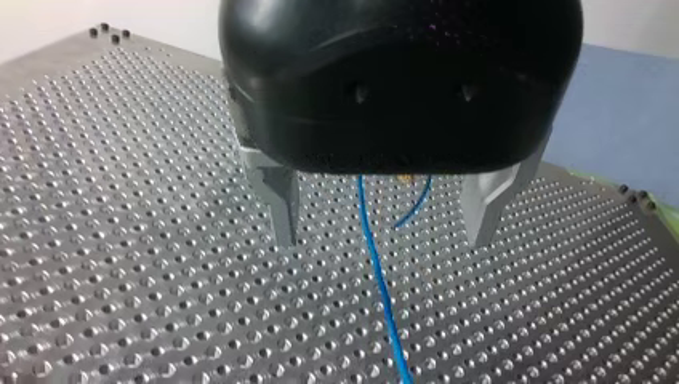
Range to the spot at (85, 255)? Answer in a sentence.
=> Its depth is about 0.334 meters.
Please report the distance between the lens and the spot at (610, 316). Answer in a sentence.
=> I'd say 0.441 meters.
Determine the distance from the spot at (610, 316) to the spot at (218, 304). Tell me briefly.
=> Somewhere around 0.345 meters.
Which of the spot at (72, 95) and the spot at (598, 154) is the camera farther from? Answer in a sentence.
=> The spot at (598, 154) lies farther out.
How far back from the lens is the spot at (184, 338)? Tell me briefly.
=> Depth: 0.303 meters.
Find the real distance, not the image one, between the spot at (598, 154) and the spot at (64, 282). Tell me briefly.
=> ~0.941 meters
